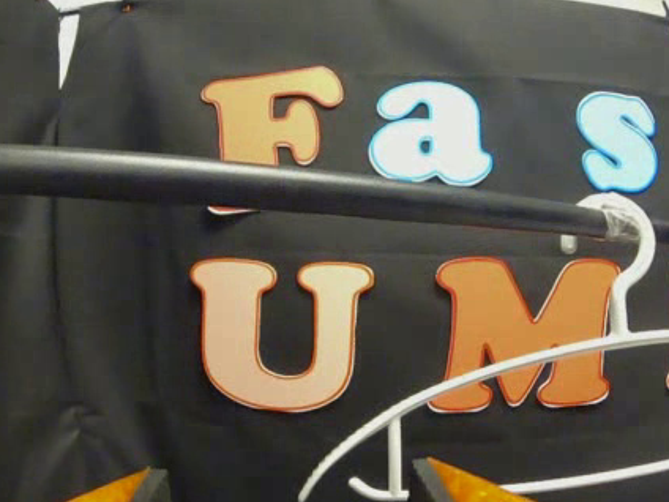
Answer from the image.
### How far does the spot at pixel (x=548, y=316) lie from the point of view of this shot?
The spot at pixel (x=548, y=316) sits about 80.6 cm away.

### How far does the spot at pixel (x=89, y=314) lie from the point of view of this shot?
The spot at pixel (x=89, y=314) sits about 93.1 cm away.

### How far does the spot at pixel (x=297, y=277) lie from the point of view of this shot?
The spot at pixel (x=297, y=277) sits about 90.2 cm away.

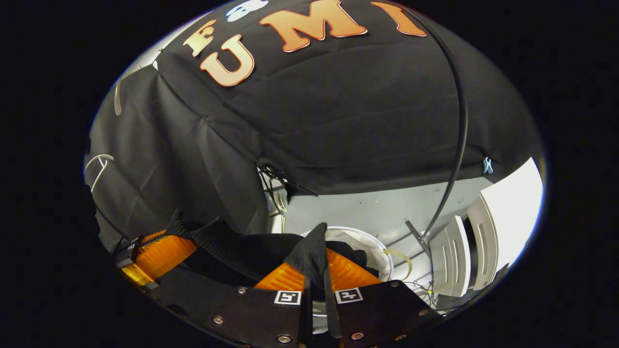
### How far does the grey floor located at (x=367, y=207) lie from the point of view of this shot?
The grey floor located at (x=367, y=207) sits about 122.8 cm away.

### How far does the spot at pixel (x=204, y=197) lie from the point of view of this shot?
The spot at pixel (x=204, y=197) sits about 86.1 cm away.

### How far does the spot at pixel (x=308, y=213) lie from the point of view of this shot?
The spot at pixel (x=308, y=213) sits about 138.0 cm away.

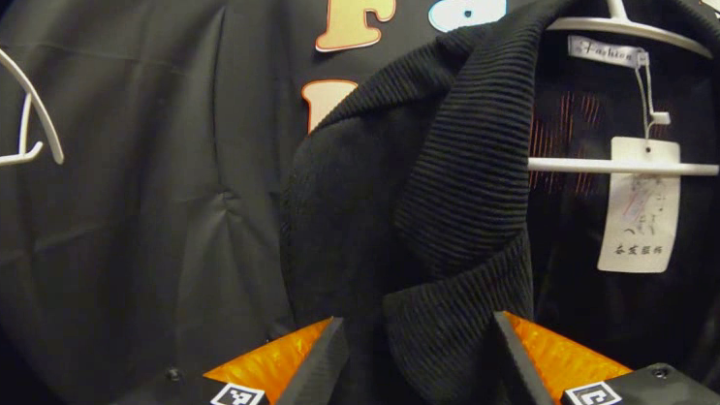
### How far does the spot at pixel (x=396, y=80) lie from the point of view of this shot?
The spot at pixel (x=396, y=80) sits about 15.2 cm away.

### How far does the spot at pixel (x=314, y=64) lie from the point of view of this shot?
The spot at pixel (x=314, y=64) sits about 76.8 cm away.

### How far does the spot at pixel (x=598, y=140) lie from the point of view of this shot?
The spot at pixel (x=598, y=140) sits about 13.4 cm away.

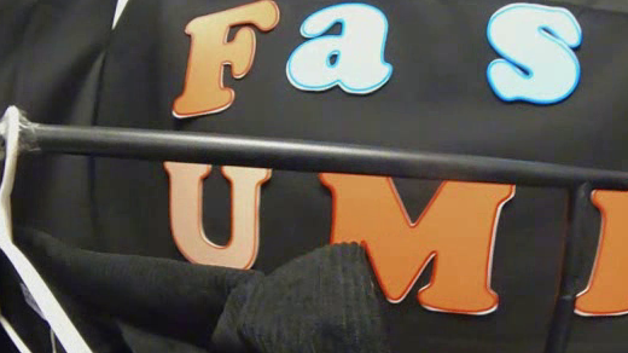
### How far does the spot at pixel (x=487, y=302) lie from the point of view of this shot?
The spot at pixel (x=487, y=302) sits about 62.1 cm away.

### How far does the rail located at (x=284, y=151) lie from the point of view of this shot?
The rail located at (x=284, y=151) sits about 22.3 cm away.

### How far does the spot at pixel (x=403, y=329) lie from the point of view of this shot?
The spot at pixel (x=403, y=329) sits about 66.8 cm away.

